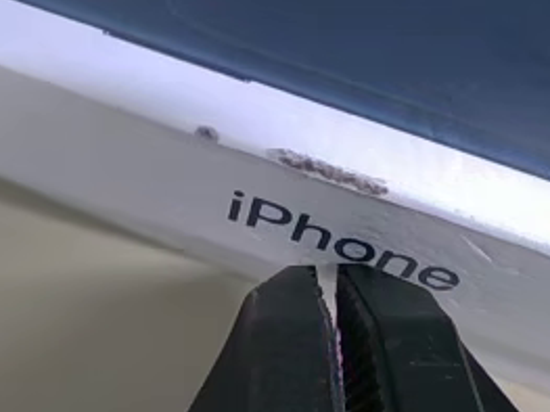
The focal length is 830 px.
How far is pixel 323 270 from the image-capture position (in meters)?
0.101

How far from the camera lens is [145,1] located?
0.095 metres

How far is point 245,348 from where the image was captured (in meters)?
0.076

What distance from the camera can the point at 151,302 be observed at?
0.122m

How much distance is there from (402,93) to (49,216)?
61mm

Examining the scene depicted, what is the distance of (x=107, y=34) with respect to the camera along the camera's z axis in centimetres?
9.2

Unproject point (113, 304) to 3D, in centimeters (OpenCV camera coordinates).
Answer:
(-2.4, 1.5, 12.1)

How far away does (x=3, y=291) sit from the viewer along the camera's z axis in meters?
0.120

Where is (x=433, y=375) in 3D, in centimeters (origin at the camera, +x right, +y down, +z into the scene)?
(1.4, 1.5, 7.2)

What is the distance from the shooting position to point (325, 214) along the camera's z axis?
9.2 cm

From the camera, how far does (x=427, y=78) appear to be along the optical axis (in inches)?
3.84

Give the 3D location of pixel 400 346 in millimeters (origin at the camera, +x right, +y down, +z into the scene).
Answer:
(11, 13, 76)

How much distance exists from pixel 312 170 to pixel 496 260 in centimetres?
2.3

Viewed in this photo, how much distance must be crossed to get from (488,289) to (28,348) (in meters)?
0.064

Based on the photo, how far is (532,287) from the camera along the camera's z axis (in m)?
0.094
